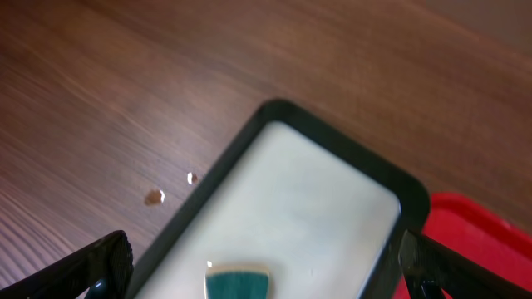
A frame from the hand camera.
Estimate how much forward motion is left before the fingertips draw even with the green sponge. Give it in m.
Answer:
0.097 metres in the pointing direction.
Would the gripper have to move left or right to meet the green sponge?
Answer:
I'm going with left.
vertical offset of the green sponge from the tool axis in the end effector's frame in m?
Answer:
Looks like 0.144 metres down.
